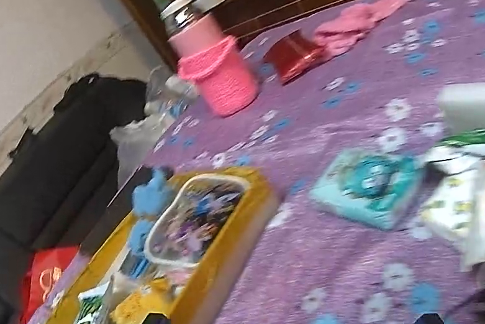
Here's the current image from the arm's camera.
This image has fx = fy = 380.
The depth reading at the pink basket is 0.500 m.
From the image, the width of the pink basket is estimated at 0.077 m.
